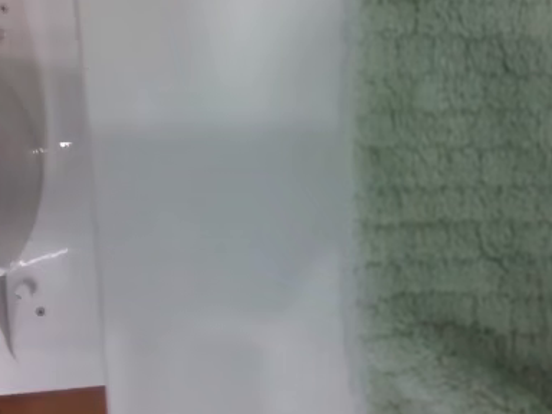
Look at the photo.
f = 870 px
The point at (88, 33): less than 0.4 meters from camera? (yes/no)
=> yes
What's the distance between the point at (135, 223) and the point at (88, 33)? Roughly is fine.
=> approx. 0.05 meters
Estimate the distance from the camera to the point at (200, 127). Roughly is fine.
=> approx. 0.22 meters
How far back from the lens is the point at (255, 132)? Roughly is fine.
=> approx. 0.22 meters
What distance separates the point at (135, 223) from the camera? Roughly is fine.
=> approx. 0.22 meters
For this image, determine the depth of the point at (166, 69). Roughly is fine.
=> approx. 0.22 meters
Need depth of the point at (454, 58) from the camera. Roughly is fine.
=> approx. 0.20 meters
